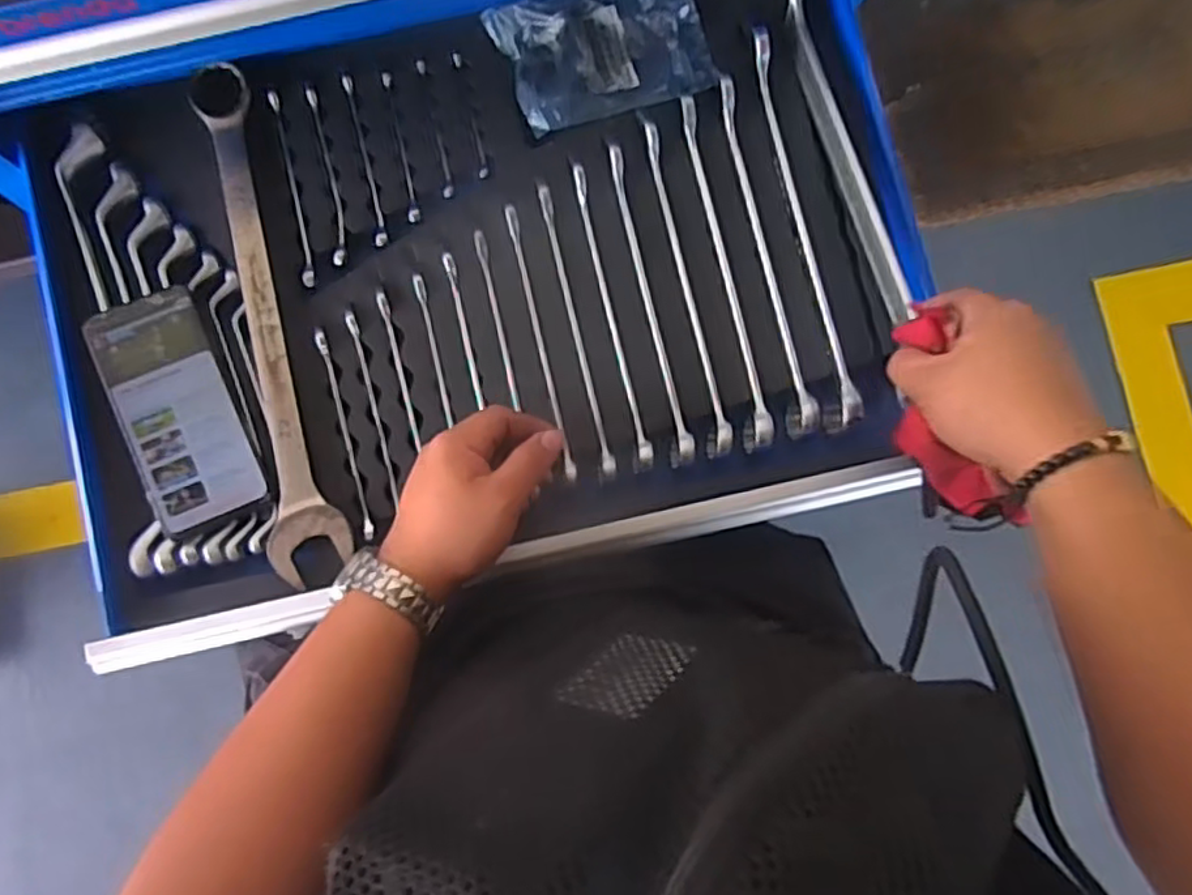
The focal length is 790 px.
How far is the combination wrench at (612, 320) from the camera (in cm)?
54.2
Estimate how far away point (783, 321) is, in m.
0.530
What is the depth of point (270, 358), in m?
0.533
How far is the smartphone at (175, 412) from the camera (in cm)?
53.3
